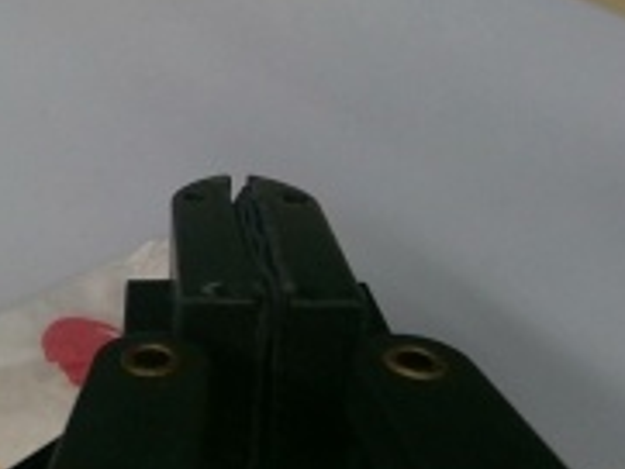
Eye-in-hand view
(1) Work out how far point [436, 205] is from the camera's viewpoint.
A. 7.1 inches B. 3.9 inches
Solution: A
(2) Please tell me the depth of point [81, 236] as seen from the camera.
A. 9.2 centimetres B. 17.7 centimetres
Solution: B
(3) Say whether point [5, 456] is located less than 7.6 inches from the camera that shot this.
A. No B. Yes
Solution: B
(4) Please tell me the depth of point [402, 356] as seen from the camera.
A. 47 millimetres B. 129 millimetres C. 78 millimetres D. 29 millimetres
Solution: C
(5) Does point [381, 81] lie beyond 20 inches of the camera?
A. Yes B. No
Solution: B
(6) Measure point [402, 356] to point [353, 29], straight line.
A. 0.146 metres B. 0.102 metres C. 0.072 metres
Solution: A
